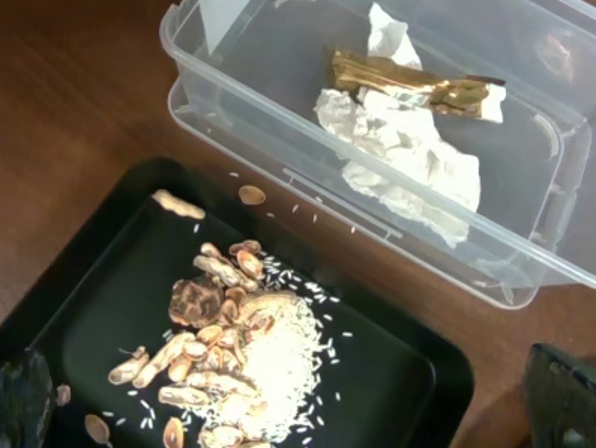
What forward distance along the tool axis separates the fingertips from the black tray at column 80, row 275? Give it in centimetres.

Roughly 20.6 centimetres.

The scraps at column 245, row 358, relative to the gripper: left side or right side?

Left.

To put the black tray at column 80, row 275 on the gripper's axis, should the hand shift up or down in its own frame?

Down.

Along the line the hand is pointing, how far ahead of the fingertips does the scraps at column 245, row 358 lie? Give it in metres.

Roughly 0.178 metres.

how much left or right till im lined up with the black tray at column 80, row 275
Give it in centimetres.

14.4 centimetres left.

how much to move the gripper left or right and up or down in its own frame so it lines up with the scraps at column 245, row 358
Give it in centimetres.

3.0 centimetres left, 16.7 centimetres down.

